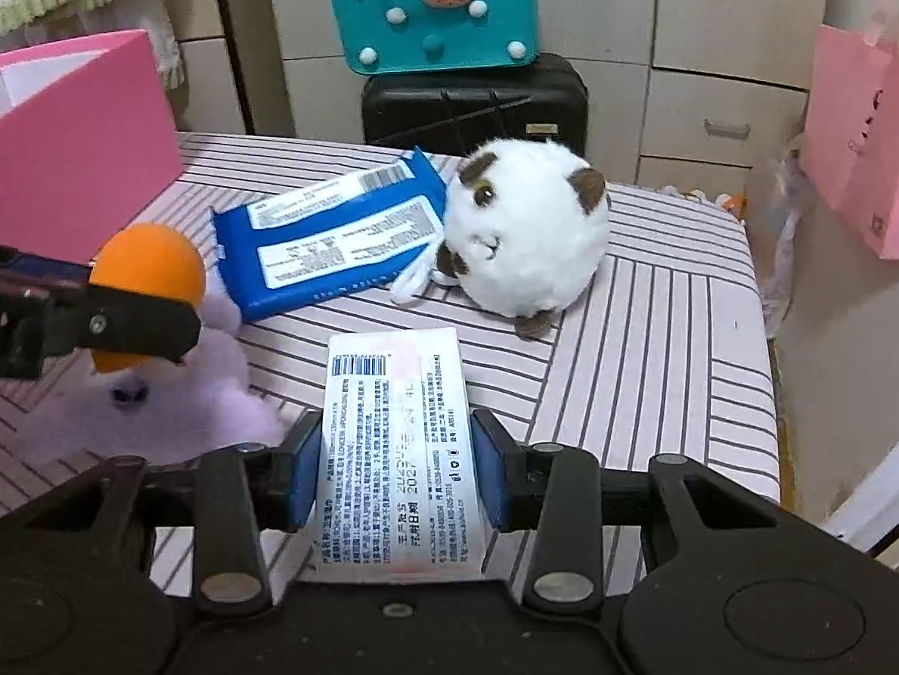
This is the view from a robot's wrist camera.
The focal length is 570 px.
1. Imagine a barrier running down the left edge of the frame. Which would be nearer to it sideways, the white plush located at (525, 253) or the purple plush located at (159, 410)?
The purple plush.
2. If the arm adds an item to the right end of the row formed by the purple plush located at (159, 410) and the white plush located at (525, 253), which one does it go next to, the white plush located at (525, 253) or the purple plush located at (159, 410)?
The white plush.
